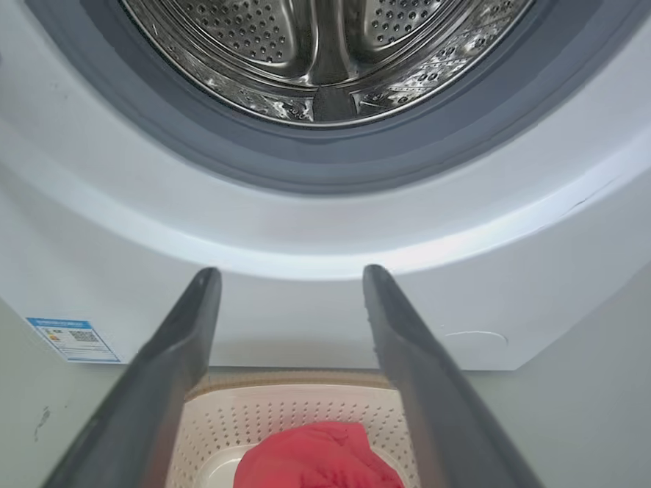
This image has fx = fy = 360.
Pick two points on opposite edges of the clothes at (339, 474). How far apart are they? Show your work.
True span ≈ 16.2 cm
Edges: (234, 474), (398, 474)
Span in pixels = 398 − 234 = 164 px
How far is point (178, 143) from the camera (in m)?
0.24
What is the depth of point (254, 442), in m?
0.42
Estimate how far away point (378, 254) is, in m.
0.32
